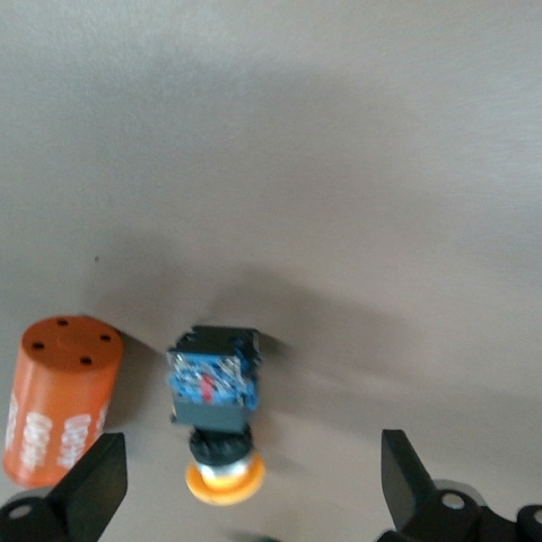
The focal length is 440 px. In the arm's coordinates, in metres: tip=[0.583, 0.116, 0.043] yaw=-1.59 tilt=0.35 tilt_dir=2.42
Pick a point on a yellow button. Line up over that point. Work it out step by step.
Yellow button: at (216, 412)
Where the gripper would land: (286, 367)
Gap right in the image ≈ -0.026 m
Gap up in the image ≈ -0.008 m
Image right, in the arm's axes = (cos(yaw), sin(yaw)) = (cos(-1.59), sin(-1.59)) = (-0.019, -1.000)
Image up, in the arm's axes = (-sin(yaw), cos(yaw)) = (1.000, -0.019)
Move = gap right * image right + gap up * image up = -0.026 * (-0.019, -1.000) + (-0.008) * (1.000, -0.019) = (-0.008, 0.026) m
Goal = tip + move = (0.583, 0.116) + (-0.008, 0.026) = (0.575, 0.142) m
Distance to move = sqrt((-0.008)^2 + 0.026^2) = 0.027 m
Lined up already (within 0.02 m)? 0.027 >= 0.02, so no
